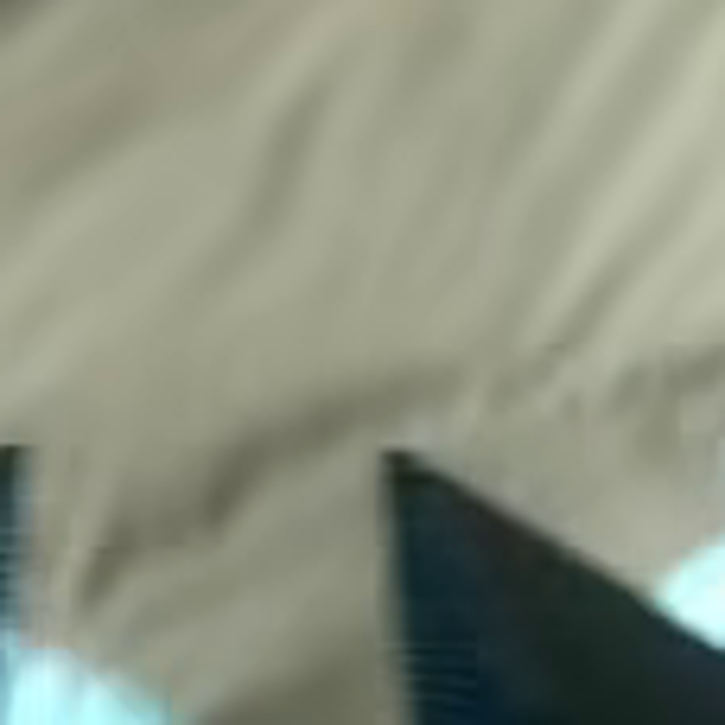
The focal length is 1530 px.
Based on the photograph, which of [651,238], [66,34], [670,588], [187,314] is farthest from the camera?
[670,588]

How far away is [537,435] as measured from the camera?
41.6 centimetres

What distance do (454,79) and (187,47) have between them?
6.5 centimetres

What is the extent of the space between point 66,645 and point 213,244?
119 millimetres

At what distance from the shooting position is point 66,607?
1.157 feet

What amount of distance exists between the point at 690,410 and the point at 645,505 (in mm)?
40

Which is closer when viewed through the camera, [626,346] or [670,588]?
[626,346]

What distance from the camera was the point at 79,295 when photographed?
28.8cm

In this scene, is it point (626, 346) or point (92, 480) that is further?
point (626, 346)

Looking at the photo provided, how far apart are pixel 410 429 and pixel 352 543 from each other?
40 mm

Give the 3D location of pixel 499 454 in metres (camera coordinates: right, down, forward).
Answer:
(0.036, 0.024, 0.412)

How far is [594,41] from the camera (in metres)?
0.320

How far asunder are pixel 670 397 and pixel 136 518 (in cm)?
17.1

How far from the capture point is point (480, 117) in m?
0.317

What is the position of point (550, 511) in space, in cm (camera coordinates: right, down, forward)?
(5.3, 4.3, 44.9)

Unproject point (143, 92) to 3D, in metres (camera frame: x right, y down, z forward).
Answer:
(-0.038, -0.047, 0.263)

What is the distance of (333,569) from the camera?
40.6 centimetres

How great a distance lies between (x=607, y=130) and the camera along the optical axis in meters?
0.344

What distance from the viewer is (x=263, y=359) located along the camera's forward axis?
0.332 m

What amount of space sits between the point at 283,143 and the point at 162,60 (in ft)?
0.122

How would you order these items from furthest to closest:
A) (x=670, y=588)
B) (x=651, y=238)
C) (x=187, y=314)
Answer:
(x=670, y=588) > (x=651, y=238) > (x=187, y=314)

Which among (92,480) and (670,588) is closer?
(92,480)

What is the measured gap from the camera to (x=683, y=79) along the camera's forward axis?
34.6cm
